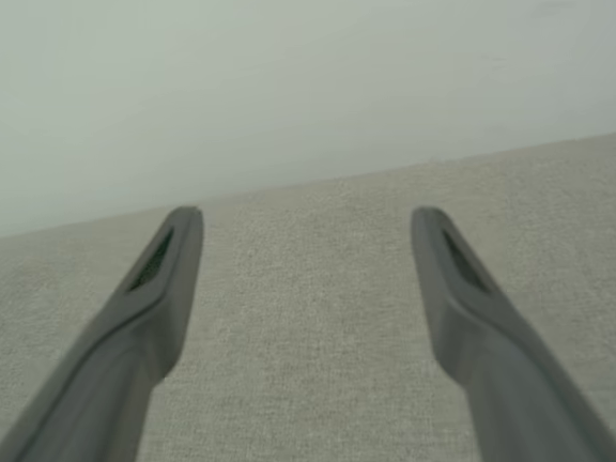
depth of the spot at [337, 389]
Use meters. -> approximately 0.275 m
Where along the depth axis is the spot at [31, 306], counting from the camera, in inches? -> approximately 16.5 in
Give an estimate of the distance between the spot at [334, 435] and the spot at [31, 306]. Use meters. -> approximately 0.289 m
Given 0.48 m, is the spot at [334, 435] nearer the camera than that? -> yes
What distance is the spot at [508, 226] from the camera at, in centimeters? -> approximately 35.0 cm
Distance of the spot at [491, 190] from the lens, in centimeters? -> approximately 39.3 cm
